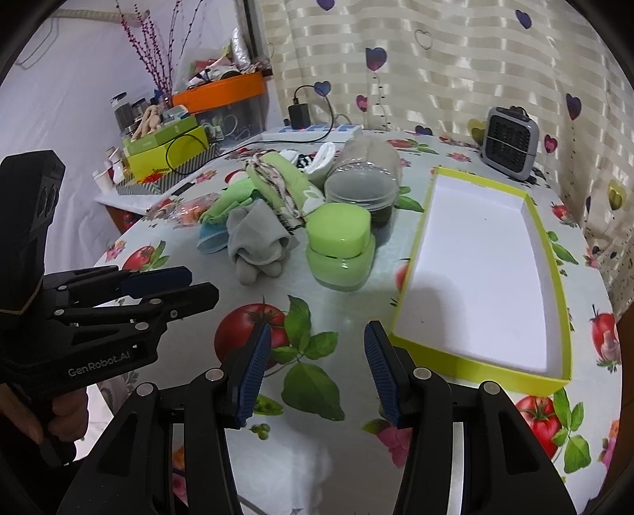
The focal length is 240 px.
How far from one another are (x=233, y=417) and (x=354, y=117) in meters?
0.70

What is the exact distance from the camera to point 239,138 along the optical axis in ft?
2.14

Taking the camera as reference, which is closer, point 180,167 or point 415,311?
point 415,311

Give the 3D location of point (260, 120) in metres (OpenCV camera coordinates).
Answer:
(-0.182, -0.485, 0.697)

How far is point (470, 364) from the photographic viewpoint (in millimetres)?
120

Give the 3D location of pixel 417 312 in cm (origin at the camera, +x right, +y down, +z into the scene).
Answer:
(8.3, 3.8, 18.3)

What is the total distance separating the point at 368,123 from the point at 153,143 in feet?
1.89

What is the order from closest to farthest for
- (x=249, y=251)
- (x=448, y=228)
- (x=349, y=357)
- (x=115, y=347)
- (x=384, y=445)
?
(x=115, y=347) → (x=384, y=445) → (x=349, y=357) → (x=249, y=251) → (x=448, y=228)

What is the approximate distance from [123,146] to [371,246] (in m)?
0.97

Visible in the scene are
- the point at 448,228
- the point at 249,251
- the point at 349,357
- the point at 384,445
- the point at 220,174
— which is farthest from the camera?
the point at 220,174

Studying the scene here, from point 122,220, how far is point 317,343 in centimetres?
114.1

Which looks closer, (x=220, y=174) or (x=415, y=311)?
(x=415, y=311)

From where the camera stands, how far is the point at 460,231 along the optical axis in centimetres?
24.3

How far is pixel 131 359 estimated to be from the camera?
0.08 metres

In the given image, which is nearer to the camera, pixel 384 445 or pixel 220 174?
pixel 384 445

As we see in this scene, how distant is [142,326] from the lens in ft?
0.29

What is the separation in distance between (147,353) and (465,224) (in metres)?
0.32

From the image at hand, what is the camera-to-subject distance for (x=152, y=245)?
315 millimetres

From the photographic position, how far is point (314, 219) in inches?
7.46

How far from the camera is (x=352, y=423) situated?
5.23 inches

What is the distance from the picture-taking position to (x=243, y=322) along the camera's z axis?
0.659 feet

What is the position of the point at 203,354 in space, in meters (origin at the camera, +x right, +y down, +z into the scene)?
(-0.095, 0.075, 0.181)

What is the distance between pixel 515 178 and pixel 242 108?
747mm
